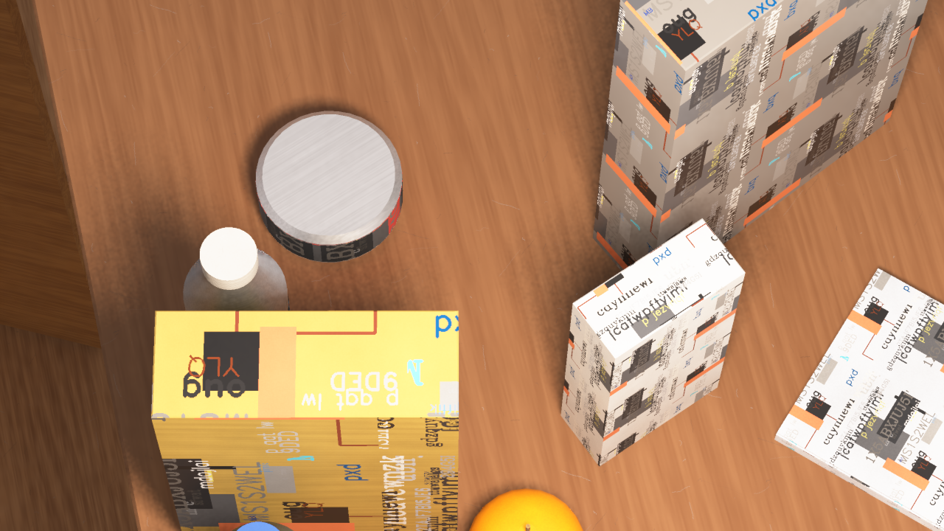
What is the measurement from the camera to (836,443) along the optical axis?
5.635 ft

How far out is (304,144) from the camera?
175.8cm

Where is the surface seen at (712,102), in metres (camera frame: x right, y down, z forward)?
(0.123, -0.083, 1.548)

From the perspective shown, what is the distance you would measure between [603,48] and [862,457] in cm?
29.9

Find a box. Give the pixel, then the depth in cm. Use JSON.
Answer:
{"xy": [309, 418], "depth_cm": 152.2}

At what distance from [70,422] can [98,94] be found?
0.963 metres

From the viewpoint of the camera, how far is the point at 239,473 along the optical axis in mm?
1602

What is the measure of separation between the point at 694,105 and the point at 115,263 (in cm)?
40.6

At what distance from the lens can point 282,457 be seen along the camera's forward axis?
62.14 inches

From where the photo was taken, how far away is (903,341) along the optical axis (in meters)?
1.742

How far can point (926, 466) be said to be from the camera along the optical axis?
1.713m

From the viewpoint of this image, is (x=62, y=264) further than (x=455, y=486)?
Yes

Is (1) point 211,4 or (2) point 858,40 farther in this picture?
(1) point 211,4

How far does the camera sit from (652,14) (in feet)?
4.888

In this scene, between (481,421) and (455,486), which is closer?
(455,486)

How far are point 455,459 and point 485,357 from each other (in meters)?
0.172

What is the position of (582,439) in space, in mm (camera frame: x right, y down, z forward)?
(63, 99, 1718)

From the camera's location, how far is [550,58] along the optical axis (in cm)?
182.0
